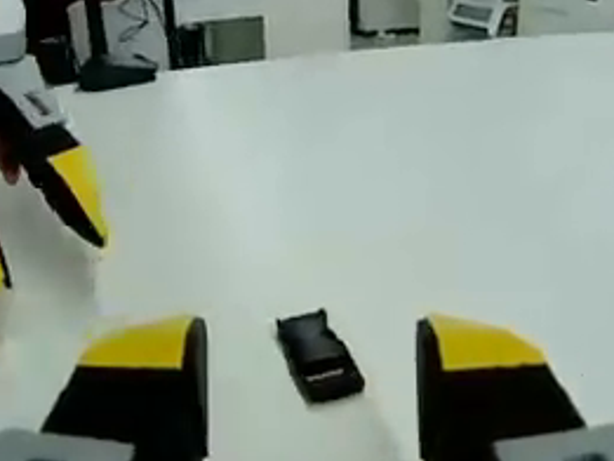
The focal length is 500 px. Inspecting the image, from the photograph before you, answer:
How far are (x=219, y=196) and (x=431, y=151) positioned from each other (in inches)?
6.00

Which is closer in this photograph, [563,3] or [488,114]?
[488,114]

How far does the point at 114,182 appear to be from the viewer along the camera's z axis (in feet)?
1.025

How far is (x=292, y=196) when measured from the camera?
29.1 centimetres

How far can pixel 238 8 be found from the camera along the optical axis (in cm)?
186.0

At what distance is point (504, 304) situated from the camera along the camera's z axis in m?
0.198

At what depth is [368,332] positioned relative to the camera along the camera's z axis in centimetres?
19.2

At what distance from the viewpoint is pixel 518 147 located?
0.337 meters

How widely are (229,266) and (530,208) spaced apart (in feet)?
0.552

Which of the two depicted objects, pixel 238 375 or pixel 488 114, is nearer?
pixel 238 375

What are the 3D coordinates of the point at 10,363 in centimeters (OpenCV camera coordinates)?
(-11.8, 6.1, 17.1)

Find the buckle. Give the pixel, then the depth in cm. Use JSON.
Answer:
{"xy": [318, 353], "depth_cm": 16.8}

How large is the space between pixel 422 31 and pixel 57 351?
4.089 m

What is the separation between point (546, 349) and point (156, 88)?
0.475 meters

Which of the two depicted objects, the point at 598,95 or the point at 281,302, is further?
the point at 598,95

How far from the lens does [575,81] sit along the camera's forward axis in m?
0.487

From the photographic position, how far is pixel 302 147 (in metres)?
0.355

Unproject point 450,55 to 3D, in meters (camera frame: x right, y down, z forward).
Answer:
(0.194, -0.229, 0.610)
